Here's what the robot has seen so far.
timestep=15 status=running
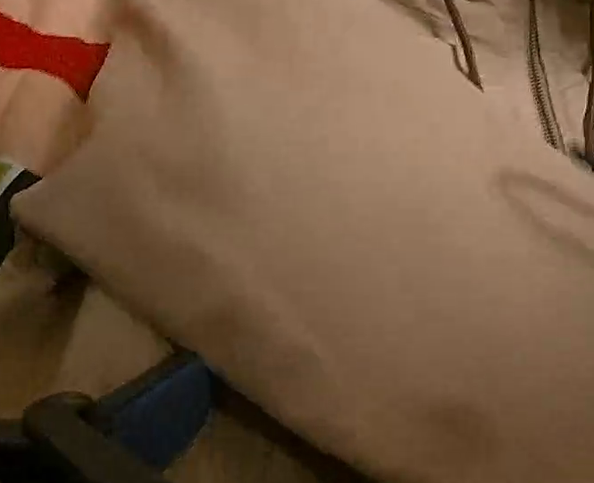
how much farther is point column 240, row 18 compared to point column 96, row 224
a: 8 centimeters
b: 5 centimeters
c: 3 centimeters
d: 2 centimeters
a
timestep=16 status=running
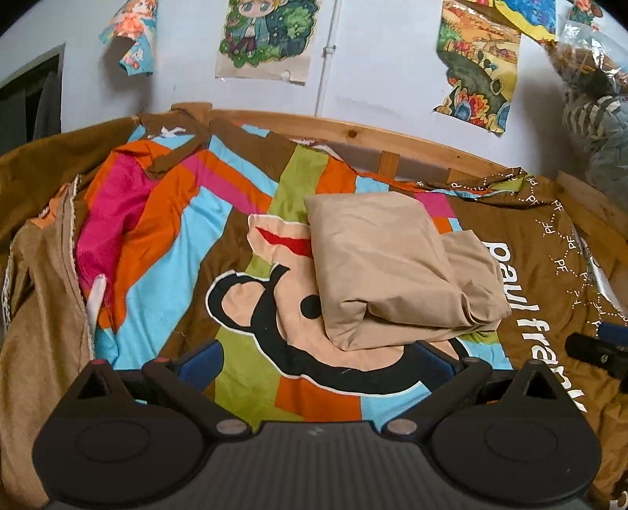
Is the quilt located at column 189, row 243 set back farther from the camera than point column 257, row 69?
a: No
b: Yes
a
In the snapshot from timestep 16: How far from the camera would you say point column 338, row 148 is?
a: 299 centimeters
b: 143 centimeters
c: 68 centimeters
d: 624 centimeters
c
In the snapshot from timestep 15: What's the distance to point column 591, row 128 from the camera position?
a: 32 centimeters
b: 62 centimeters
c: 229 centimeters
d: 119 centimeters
a
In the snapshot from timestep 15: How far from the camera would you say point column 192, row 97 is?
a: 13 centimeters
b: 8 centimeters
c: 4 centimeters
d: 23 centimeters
d
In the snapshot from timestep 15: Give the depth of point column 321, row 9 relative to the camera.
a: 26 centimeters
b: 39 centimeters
a
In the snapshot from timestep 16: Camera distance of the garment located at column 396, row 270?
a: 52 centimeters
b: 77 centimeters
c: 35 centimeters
c
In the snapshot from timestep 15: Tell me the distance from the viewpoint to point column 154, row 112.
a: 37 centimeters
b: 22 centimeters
b
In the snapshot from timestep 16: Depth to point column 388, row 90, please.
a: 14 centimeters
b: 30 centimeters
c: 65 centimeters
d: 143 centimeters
c
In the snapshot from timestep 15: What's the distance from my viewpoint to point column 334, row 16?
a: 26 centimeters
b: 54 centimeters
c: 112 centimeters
a
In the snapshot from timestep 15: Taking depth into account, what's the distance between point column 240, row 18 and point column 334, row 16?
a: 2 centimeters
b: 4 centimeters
b
